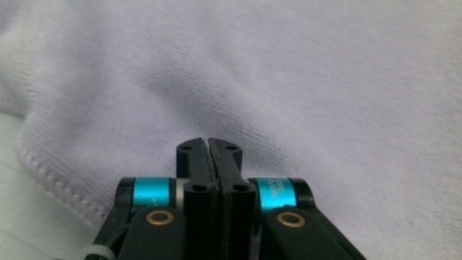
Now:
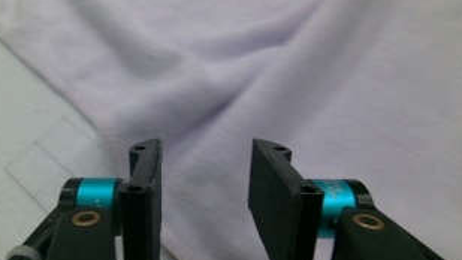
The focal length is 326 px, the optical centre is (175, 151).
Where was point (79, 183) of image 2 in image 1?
on the gripper
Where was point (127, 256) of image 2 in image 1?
on the gripper
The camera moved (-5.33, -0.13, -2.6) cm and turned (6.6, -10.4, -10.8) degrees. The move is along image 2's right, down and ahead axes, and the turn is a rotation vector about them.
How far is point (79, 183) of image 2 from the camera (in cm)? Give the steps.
Same point in image 1: it moves with the camera, so can't triangulate
Estimated depth ~ 8.6 cm
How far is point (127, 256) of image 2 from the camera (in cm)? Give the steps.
Same point in image 1: it moves with the camera, so can't triangulate
Estimated depth ~ 7.8 cm
